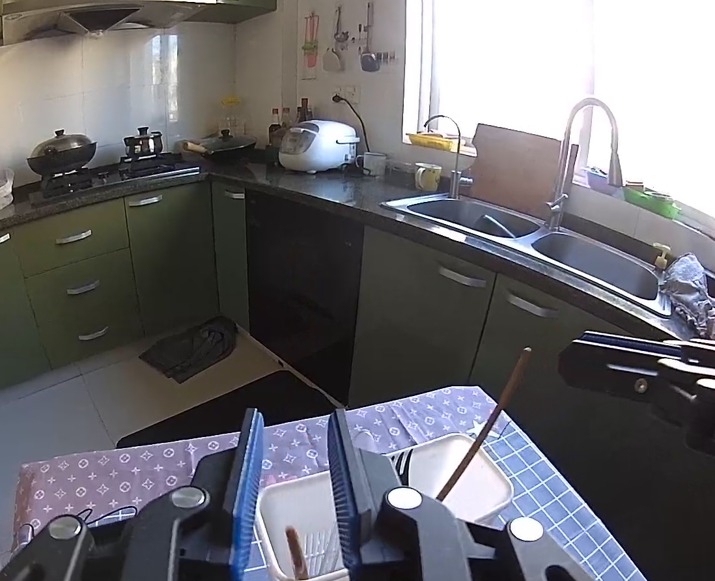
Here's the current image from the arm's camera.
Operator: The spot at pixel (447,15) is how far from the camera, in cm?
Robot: 133.2 centimetres
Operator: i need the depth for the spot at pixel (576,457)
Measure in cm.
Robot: 76.7 centimetres
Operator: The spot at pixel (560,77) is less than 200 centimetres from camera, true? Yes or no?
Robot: yes
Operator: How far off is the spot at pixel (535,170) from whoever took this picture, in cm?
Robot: 118.8 centimetres
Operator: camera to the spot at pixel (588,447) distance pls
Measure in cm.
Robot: 74.0 centimetres
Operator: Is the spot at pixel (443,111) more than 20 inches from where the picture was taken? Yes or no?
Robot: yes
